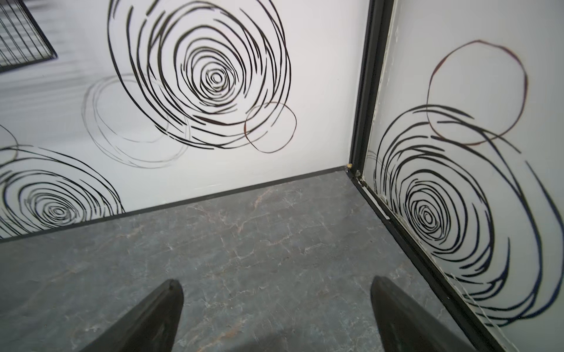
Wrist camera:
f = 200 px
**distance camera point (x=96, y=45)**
0.334 meters.

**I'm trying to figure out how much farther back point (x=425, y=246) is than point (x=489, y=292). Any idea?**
0.097 meters.

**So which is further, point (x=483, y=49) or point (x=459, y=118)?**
Point (x=459, y=118).

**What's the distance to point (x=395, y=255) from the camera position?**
0.318 meters.

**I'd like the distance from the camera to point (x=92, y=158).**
0.437 meters.

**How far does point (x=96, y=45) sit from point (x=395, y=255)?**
0.595 meters.

